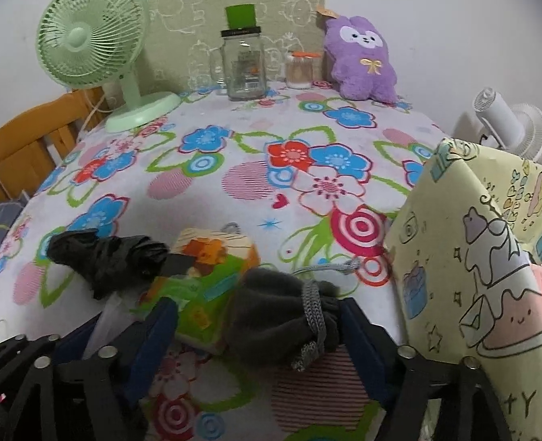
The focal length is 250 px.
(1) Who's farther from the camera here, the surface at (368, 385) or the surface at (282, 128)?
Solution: The surface at (282, 128).
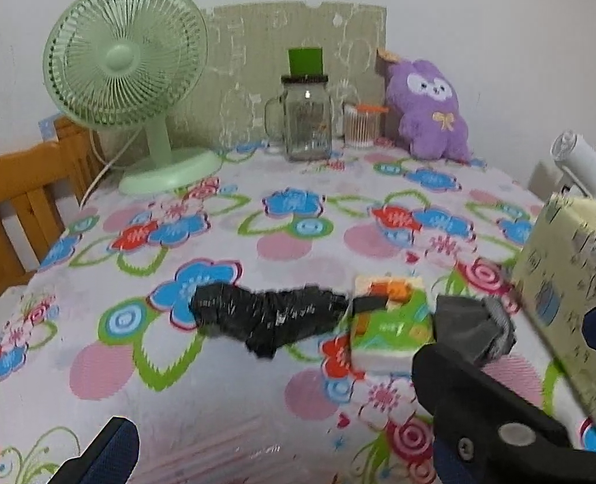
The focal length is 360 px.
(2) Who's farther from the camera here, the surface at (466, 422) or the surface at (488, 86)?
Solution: The surface at (488, 86).
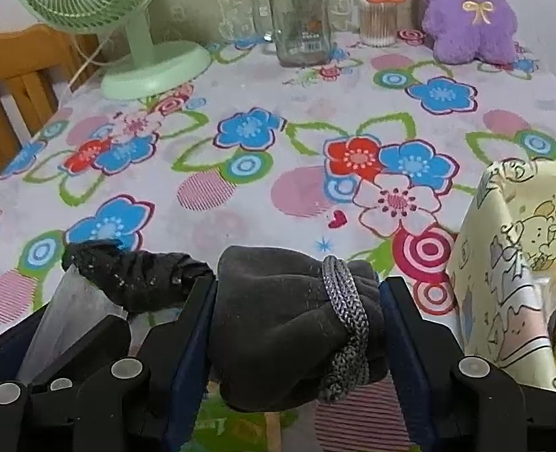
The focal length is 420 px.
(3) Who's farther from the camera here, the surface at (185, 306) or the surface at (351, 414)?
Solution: The surface at (351, 414).
